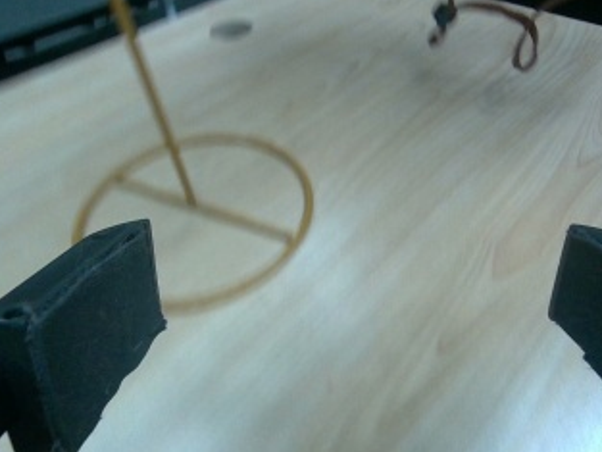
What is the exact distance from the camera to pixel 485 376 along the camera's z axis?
0.640 feet

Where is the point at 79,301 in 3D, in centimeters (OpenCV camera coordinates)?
(-3.4, 1.2, 6.6)

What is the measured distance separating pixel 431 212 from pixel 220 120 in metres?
0.195

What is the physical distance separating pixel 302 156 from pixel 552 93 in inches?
9.11

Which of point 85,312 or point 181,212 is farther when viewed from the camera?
point 181,212

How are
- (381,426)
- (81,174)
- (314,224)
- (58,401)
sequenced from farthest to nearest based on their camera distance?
1. (81,174)
2. (314,224)
3. (381,426)
4. (58,401)

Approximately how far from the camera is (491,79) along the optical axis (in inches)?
14.77

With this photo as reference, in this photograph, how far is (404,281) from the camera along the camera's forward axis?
0.769 feet

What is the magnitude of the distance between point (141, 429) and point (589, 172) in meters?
0.318

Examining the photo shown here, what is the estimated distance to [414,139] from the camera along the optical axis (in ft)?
1.052

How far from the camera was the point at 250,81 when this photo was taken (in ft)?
1.302

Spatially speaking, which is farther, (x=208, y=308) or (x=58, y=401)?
(x=208, y=308)

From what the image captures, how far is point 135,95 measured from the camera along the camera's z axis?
1.296 feet

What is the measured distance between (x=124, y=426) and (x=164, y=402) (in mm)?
19

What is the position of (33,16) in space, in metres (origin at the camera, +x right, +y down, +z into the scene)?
(-0.908, -0.714, 1.430)

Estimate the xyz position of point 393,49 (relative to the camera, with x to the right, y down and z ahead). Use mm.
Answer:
(95, -182, 423)

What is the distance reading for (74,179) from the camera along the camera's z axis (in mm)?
317

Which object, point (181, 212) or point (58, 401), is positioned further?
point (181, 212)

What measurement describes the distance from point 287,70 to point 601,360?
1.253 ft

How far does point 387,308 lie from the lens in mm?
223

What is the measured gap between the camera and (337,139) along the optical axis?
0.327 metres

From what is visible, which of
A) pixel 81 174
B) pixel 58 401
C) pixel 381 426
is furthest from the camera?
pixel 81 174

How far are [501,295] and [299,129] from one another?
0.198 meters
